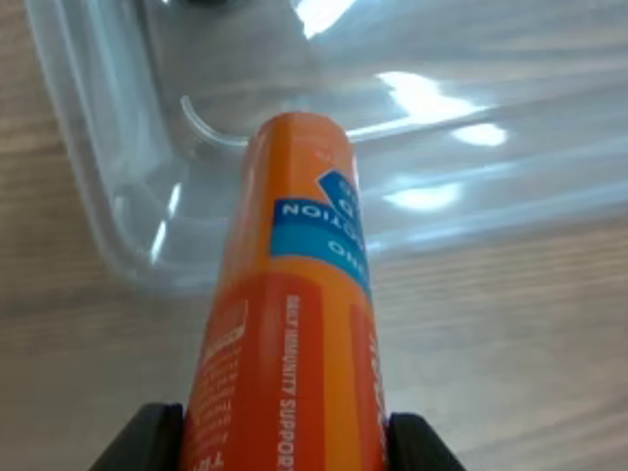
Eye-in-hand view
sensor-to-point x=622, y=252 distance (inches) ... 11.9
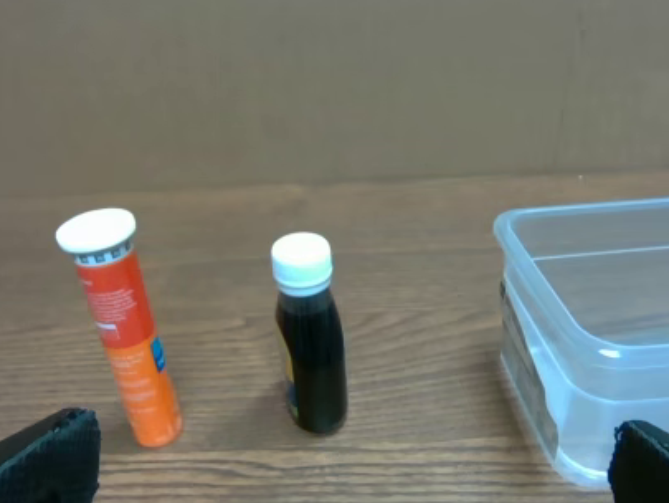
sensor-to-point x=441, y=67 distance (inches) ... 21.8
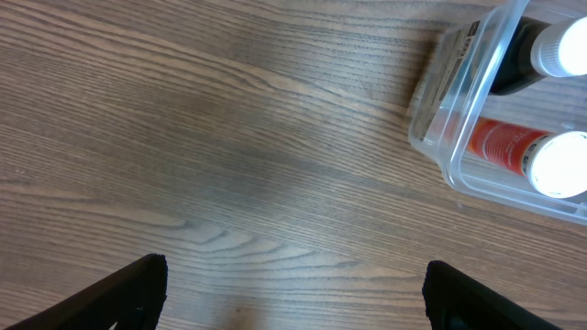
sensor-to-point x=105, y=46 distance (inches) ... 9.9
